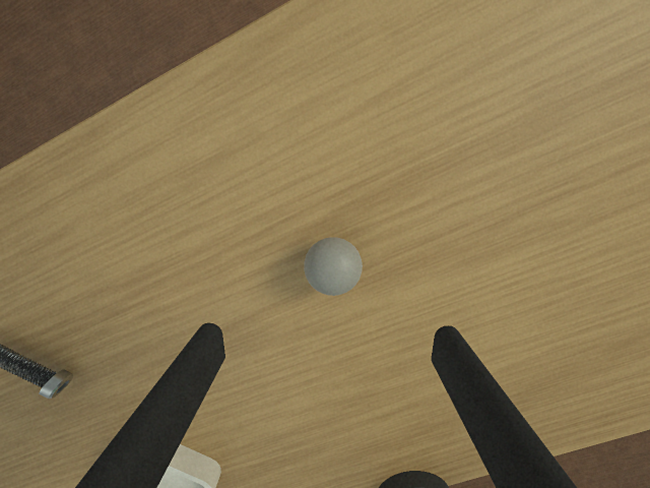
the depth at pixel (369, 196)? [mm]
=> From where the picture was taken, pixel (369, 196) is about 223 mm away.
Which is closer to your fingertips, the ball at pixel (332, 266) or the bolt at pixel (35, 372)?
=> Between the ball at pixel (332, 266) and the bolt at pixel (35, 372), the end effector is closest to the ball.
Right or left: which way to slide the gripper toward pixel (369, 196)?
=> Compared with the jaws, pixel (369, 196) is off to the right.
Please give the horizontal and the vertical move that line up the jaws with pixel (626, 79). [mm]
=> You point straight at pixel (626, 79) after moving 215 mm right and 135 mm up.
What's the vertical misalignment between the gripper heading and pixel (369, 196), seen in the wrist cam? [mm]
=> The up/down offset of pixel (369, 196) from the tool axis, in the tool frame, is 51 mm up.
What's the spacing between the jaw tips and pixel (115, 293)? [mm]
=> The gap between the jaw tips and pixel (115, 293) is about 238 mm.
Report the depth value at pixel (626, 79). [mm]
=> Pixel (626, 79) sits 195 mm from the camera.
